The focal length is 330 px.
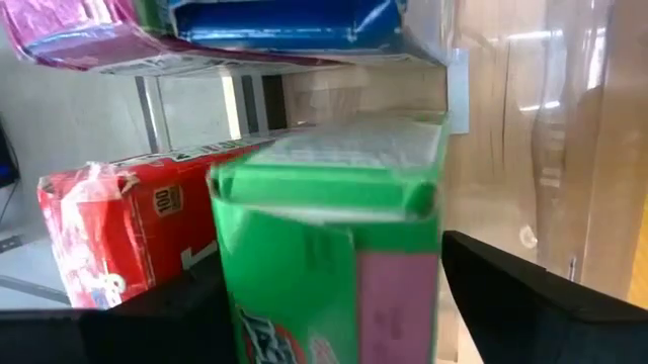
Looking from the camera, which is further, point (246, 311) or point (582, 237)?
point (582, 237)

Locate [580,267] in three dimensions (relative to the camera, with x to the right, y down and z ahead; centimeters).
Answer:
(11.8, 3.8, 15.1)

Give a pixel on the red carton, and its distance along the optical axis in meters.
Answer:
[111, 233], 0.068 meters

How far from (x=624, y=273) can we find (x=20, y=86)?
2323 mm

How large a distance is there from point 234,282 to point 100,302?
3.9 cm

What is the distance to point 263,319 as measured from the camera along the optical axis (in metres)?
0.063

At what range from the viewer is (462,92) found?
151mm

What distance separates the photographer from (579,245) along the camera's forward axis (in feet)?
0.487

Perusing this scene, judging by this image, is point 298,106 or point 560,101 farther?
point 298,106

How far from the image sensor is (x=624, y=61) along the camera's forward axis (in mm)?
126

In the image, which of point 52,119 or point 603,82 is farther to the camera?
point 52,119

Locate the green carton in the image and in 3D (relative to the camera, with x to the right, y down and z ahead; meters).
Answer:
(334, 252), at (0.001, 0.011, 0.054)

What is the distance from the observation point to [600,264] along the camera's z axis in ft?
0.483

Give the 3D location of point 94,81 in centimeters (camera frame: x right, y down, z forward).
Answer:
(-103.4, -46.2, 144.5)

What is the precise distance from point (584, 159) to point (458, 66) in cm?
6.7

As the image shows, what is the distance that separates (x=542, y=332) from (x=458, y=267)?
0.032m

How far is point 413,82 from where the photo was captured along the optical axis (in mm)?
158

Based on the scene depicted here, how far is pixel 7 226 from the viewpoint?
2.103 metres

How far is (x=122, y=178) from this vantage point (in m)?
0.067
